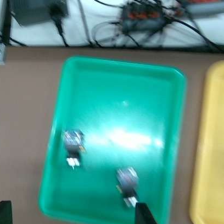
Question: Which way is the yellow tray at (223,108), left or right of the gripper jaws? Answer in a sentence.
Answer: For the yellow tray at (223,108), it's right.

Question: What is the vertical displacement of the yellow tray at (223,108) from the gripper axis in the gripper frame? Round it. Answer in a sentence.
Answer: Move 3 inches up.

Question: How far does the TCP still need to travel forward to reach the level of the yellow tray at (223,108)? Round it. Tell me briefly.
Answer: Approximately 10 inches.

